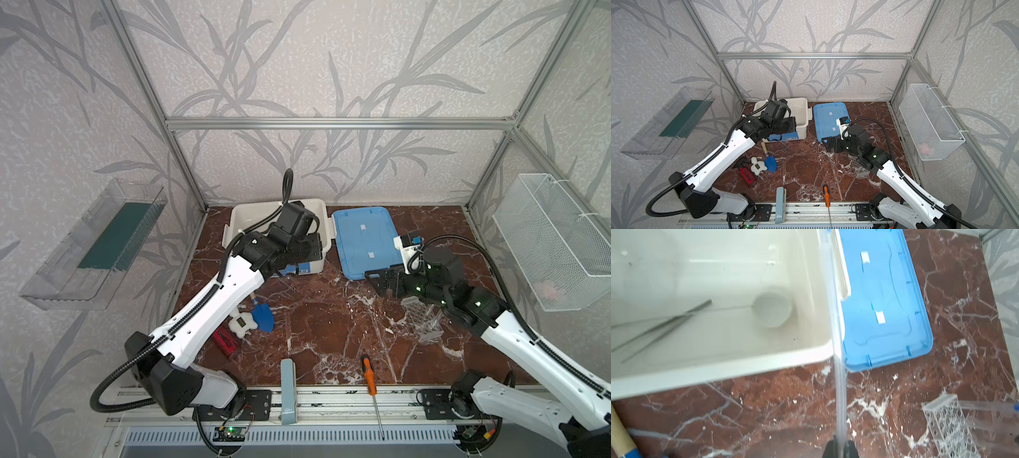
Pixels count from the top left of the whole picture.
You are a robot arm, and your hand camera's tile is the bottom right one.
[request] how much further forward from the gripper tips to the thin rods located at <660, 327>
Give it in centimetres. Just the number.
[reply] 22.0
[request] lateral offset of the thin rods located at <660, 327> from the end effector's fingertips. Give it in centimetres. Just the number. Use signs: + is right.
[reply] -27.6
